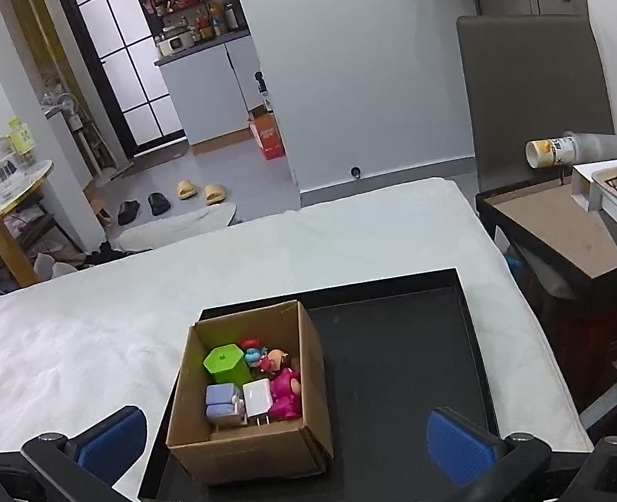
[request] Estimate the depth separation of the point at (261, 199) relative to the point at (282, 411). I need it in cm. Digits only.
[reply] 162.0
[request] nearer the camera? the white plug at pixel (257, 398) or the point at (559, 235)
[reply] white plug at pixel (257, 398)
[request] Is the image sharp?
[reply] It is a little soft and grainy, but the main objects are clear enough to make out.
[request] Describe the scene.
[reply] An open cardboard box of small colourful items sits in a black tray on a white-covered surface, with two gripper fingers with blue pads at the lower edge. Behind it are a grey chair, a pale wall and a tiled floor with several shoes. A kitchen counter and a glazed door with a dark frame are visible at the back.
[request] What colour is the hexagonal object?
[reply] Bright green
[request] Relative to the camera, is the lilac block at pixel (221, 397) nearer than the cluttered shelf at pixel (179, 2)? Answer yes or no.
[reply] Yes.
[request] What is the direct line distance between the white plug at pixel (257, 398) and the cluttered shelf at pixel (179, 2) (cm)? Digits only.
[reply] 309.7
